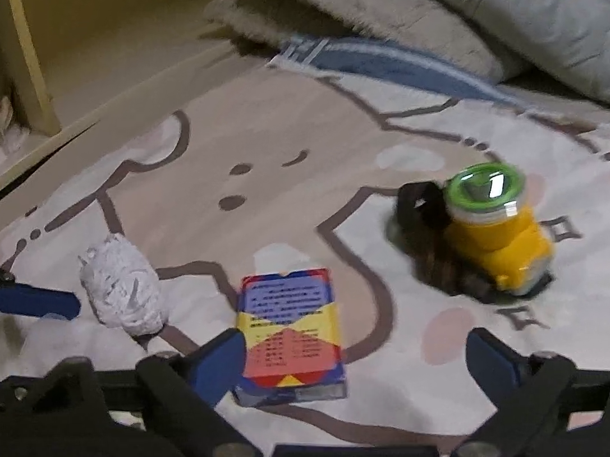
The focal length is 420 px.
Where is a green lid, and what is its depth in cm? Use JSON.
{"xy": [486, 189], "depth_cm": 24.8}
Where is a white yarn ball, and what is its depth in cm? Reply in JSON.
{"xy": [118, 277], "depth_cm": 22.2}
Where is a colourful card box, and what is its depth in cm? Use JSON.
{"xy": [287, 313], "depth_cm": 24.4}
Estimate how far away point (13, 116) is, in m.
0.460
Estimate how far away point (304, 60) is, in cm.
55.2
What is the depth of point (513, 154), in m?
0.380
